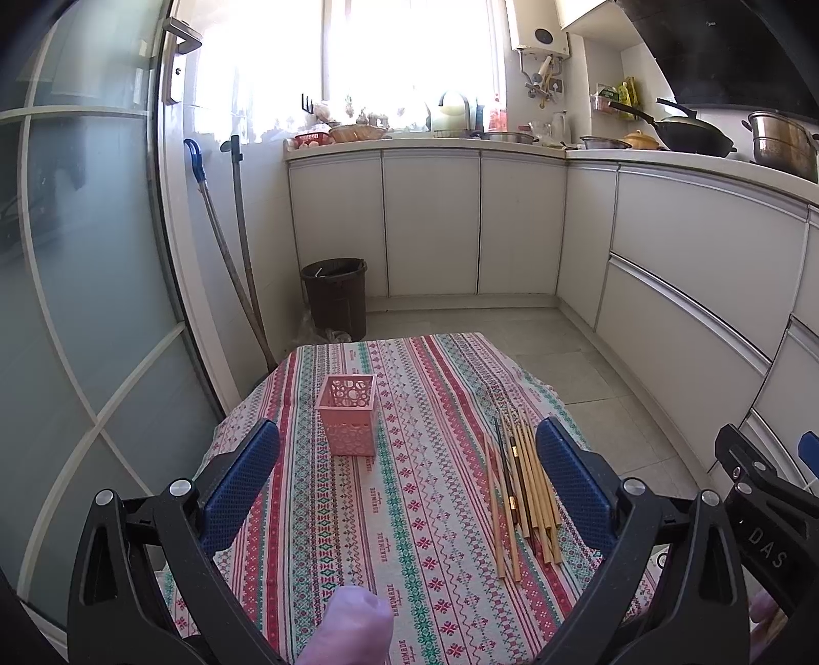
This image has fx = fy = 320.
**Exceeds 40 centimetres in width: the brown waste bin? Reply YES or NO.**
NO.

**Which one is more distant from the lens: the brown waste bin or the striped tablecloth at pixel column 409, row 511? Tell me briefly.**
Probably the brown waste bin.

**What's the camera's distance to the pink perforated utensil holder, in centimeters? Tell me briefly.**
39.4 centimetres or so.

